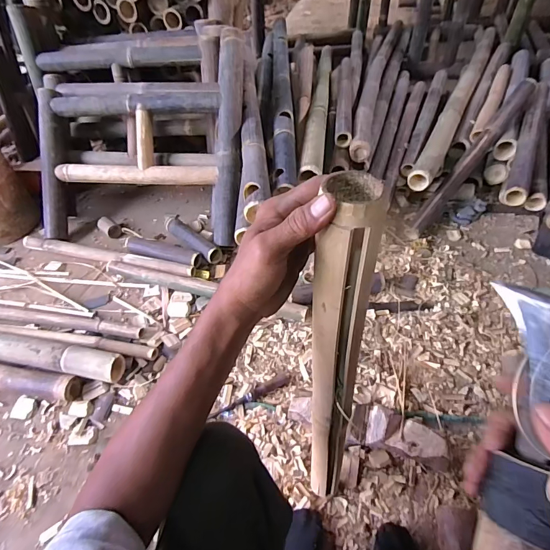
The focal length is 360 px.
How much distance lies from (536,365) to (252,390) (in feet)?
2.153

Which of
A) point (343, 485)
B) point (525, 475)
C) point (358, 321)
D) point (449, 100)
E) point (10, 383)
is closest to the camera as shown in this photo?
point (525, 475)

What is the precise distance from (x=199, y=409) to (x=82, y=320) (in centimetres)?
83.9

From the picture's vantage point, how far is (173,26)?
1361 mm

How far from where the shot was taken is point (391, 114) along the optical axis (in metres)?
1.428

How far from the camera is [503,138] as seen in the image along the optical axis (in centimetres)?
123.2

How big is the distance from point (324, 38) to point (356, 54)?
44.3 centimetres

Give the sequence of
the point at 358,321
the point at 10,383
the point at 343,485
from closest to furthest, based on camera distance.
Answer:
the point at 358,321
the point at 343,485
the point at 10,383

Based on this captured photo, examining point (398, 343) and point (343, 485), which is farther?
point (398, 343)

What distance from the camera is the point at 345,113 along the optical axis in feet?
4.140

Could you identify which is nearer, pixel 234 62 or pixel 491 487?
pixel 491 487

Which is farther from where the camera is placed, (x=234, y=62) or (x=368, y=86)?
(x=368, y=86)

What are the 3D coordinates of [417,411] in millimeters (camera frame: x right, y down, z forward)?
(314, 303, 809)

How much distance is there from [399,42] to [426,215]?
131.0 centimetres

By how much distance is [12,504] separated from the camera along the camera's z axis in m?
0.703

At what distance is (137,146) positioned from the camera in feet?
3.816

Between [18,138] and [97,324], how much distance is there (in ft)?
4.263

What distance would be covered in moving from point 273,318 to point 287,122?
612 millimetres

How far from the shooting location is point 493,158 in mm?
1273

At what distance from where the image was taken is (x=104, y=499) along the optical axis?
30.0 centimetres

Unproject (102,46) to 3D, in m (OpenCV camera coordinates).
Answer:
(-0.578, -0.760, 1.222)

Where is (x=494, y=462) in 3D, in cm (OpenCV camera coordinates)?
(16.5, 14.2, 27.8)

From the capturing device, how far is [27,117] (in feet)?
5.616
